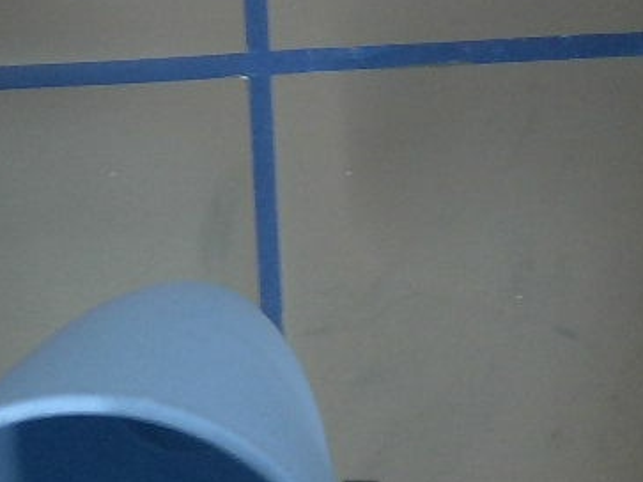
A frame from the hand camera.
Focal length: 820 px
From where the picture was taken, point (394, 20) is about 36 cm away.
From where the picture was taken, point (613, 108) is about 37 cm away.
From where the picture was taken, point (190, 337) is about 16 cm away.
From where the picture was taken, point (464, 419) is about 39 cm away.
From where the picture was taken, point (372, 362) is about 39 cm away.
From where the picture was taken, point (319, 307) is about 38 cm away.
